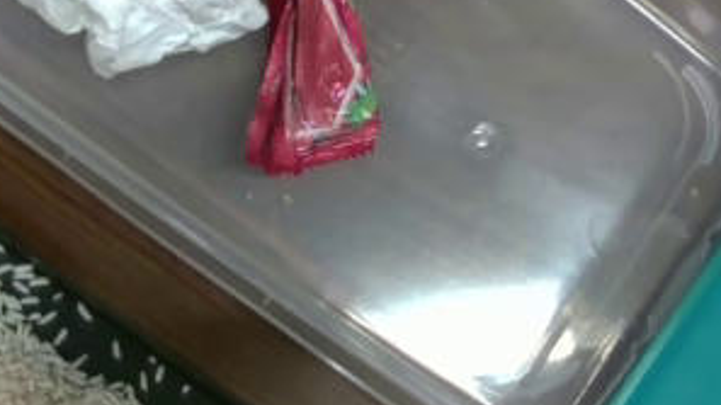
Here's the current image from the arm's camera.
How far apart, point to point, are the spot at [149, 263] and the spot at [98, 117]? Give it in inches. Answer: Approximately 2.1 in.
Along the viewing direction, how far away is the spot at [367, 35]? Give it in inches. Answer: Approximately 11.6 in.
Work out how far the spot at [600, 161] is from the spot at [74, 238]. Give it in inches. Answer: Approximately 7.7 in.
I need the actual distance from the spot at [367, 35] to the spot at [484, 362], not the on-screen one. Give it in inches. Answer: Approximately 5.0 in.
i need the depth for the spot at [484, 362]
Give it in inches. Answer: Approximately 11.3 in.
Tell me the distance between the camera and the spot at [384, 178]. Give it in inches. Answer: Approximately 11.4 in.
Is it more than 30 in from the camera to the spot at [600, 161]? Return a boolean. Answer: False
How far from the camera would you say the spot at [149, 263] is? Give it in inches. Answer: Approximately 10.8 in.
